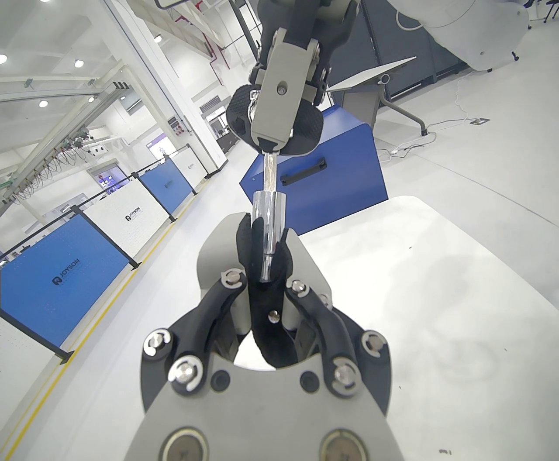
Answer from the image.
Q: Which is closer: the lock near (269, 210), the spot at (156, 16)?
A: The lock near (269, 210) sits closer.
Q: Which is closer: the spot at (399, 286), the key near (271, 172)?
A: The key near (271, 172) sits closer.
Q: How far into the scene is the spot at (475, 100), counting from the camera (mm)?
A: I'd estimate 2115 millimetres.
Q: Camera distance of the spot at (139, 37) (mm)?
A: 3722 millimetres.
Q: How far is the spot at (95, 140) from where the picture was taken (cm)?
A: About 483.9 centimetres.
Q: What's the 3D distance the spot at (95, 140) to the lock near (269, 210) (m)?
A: Somewhere around 6.710 metres.
